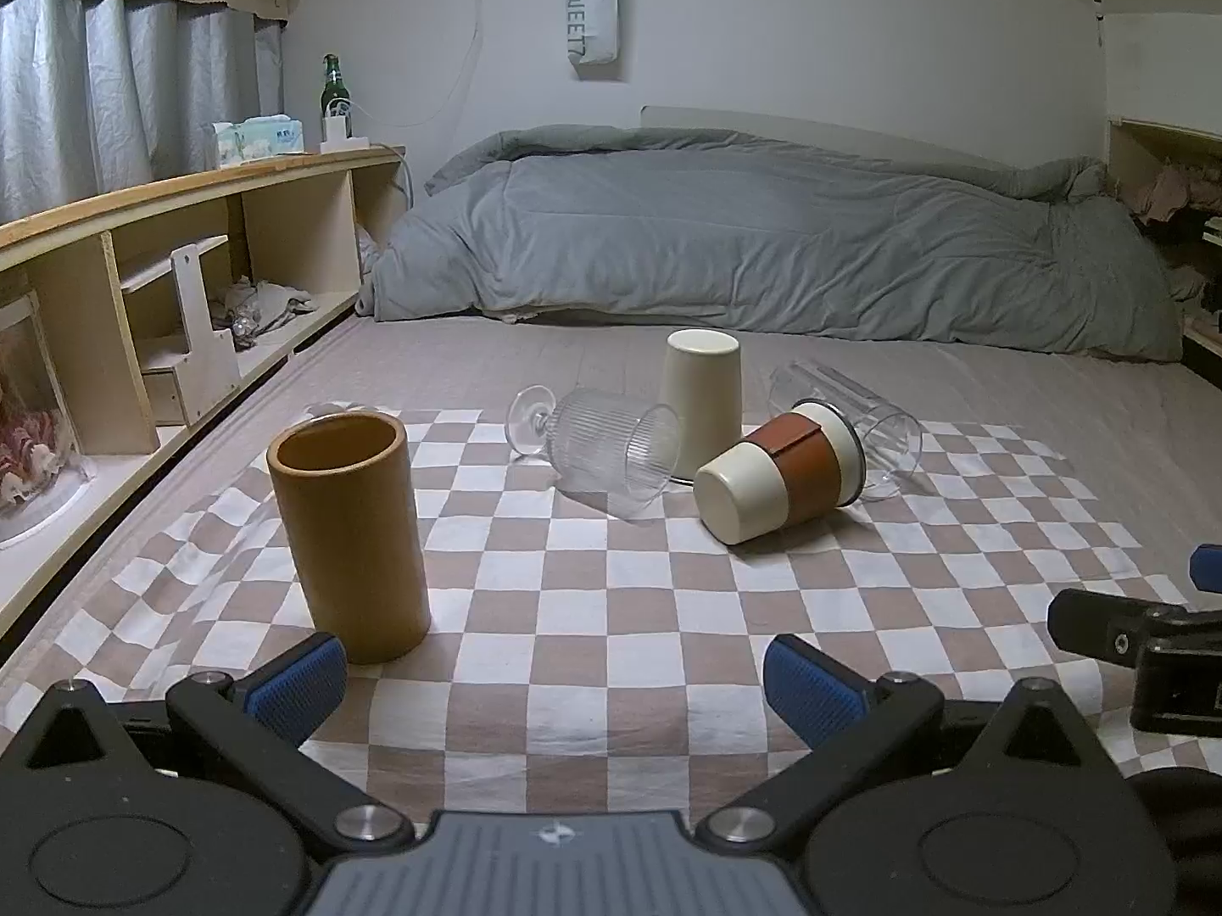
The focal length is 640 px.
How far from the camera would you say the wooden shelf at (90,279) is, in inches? Roughly 18.6 in.
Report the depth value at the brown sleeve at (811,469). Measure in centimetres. Roughly 38.0 cm.
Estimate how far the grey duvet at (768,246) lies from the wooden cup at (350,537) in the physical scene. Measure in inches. Roughly 39.2 in.
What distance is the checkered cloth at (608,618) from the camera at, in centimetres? Roughly 34.8 cm.
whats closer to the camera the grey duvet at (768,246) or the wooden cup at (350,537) The wooden cup.
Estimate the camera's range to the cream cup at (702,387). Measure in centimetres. Roughly 44.3 cm.
